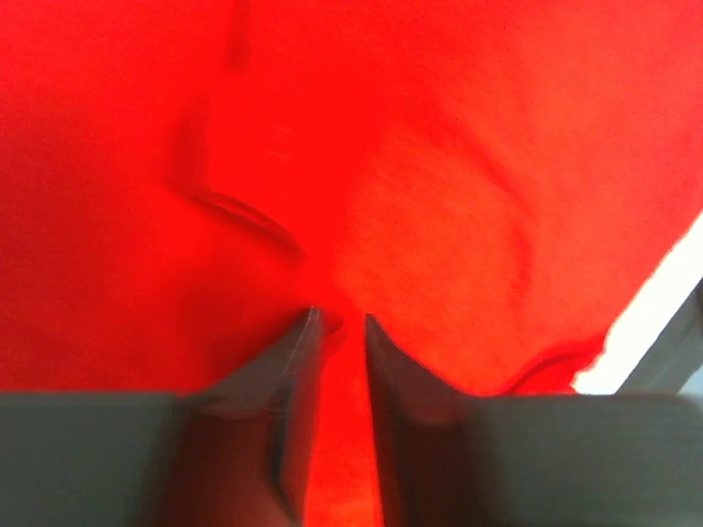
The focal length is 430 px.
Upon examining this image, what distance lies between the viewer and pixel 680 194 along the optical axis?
276mm

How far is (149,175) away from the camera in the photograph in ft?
0.363

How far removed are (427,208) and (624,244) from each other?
0.546 feet

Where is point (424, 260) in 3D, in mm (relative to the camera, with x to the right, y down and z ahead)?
(33, -3, 173)

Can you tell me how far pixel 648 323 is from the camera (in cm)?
32.1

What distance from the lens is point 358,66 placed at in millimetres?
131

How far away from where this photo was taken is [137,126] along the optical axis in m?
0.105

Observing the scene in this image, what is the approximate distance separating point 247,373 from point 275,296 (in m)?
0.054

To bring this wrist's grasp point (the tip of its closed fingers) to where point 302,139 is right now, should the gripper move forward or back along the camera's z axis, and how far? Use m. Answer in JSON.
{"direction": "back", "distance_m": 0.020}

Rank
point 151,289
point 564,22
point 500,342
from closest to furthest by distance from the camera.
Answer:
point 151,289 → point 564,22 → point 500,342

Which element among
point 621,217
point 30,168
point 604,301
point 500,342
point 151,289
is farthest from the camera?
point 604,301

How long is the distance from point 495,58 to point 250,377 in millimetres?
144

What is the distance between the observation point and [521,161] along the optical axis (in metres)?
0.184

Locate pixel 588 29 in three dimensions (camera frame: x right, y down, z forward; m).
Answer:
(0.104, -0.101, 0.181)

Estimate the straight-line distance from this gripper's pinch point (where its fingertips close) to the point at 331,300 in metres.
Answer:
0.009

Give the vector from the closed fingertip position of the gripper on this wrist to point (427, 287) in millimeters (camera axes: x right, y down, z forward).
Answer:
(37, -10, 30)

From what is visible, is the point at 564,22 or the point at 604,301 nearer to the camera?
the point at 564,22

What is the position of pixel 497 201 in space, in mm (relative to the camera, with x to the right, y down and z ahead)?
(66, -28, 184)

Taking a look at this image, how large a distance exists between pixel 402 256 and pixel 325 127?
0.192 ft

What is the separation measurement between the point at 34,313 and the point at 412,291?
126mm

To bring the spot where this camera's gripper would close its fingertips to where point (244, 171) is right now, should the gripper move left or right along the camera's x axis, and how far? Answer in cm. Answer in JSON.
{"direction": "left", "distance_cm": 2.7}

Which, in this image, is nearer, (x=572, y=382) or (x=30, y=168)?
(x=30, y=168)

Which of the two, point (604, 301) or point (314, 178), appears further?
point (604, 301)

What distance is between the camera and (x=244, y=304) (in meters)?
0.137

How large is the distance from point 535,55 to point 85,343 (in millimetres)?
187

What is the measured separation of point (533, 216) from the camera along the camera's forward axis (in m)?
0.201

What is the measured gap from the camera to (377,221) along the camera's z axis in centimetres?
15.3
